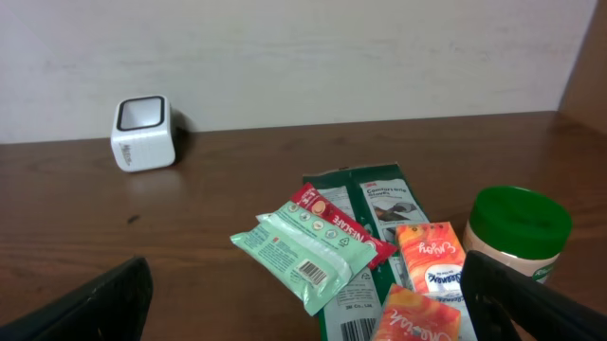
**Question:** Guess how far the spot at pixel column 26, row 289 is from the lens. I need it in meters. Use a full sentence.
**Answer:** The distance from the camera to the spot at pixel column 26, row 289 is 0.302m.

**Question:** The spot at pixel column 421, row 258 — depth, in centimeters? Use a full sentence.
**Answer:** The spot at pixel column 421, row 258 appears at a camera distance of 26.6cm.

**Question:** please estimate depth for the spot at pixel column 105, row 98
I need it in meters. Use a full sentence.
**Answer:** The camera is separated from the spot at pixel column 105, row 98 by 0.581m.

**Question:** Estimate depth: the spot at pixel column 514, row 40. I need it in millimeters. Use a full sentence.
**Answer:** From the viewpoint of this photo, the spot at pixel column 514, row 40 is 555mm away.

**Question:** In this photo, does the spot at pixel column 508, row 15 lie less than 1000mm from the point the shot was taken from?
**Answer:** Yes

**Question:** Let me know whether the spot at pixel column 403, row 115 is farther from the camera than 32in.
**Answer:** No

